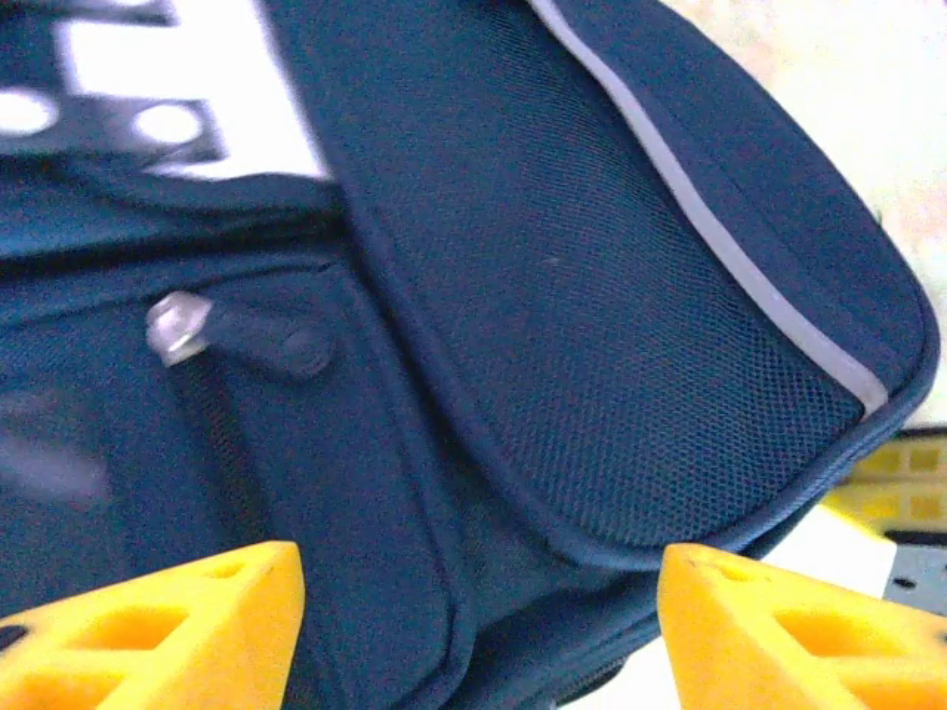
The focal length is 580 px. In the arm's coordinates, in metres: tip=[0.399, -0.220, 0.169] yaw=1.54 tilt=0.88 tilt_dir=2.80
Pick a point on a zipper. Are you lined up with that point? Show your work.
Zipper: pixel (193, 329)
Where the gripper would land if lowered vertically: (411, 538)
Gap right in the image ≈ -0.055 m
Gap up in the image ≈ 0.047 m
Image right, in the arm's axes = (cos(yaw), sin(yaw)) = (cos(1.54), sin(1.54)) = (0.031, 1.000)
Image up, in the arm's axes = (-sin(yaw), cos(yaw)) = (-1.000, 0.031)
Move = gap right * image right + gap up * image up = -0.055 * (0.031, 1.000) + 0.047 * (-1.000, 0.031) = (-0.049, -0.054) m
Goal = tip + move = (0.399, -0.220) + (-0.049, -0.054) = (0.350, -0.274) m
Length of the move = sqrt((-0.049)^2 + (-0.054)^2) = 0.073 m
Lined up (within 0.02 m)? 0.073 >= 0.02, so no
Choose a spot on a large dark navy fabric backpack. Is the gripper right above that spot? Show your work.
Large dark navy fabric backpack: pixel (268, 210)
Where the gripper would land if lowered vertically: (411, 538)
Gap right in the image ≈ -0.043 m
Gap up in the image ≈ 0.083 m
Image right, in the arm's axes = (cos(yaw), sin(yaw)) = (cos(1.54), sin(1.54)) = (0.031, 1.000)
Image up, in the arm's axes = (-sin(yaw), cos(yaw)) = (-1.000, 0.031)
Move = gap right * image right + gap up * image up = -0.043 * (0.031, 1.000) + 0.083 * (-1.000, 0.031) = (-0.084, -0.040) m
Goal = tip + move = (0.399, -0.220) + (-0.084, -0.040) = (0.315, -0.260) m
Length of the move = sqrt((-0.084)^2 + (-0.040)^2) = 0.093 m
Lined up (within 0.02 m)? 0.093 >= 0.02, so no
